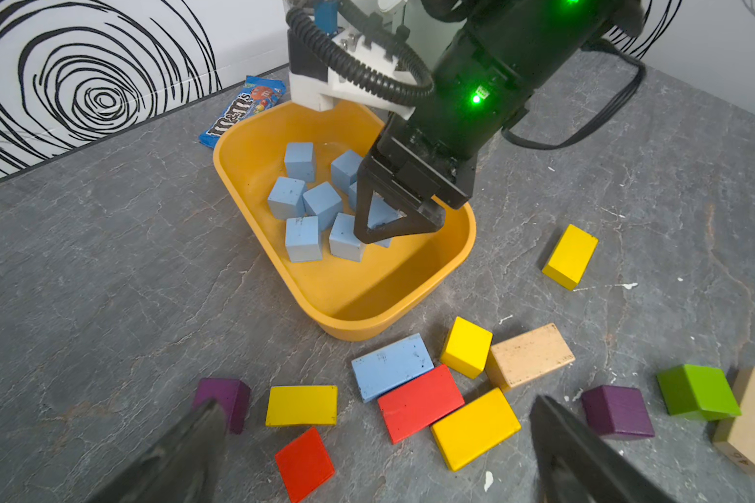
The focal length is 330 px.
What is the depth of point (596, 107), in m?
0.48
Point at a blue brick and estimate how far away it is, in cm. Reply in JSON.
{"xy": [392, 373], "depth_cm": 25.5}
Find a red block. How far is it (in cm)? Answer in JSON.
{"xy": [420, 401], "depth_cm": 24.5}
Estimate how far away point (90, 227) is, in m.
0.34
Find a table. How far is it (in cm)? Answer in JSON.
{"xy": [63, 277], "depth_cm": 30.5}
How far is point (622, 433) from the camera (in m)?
0.23
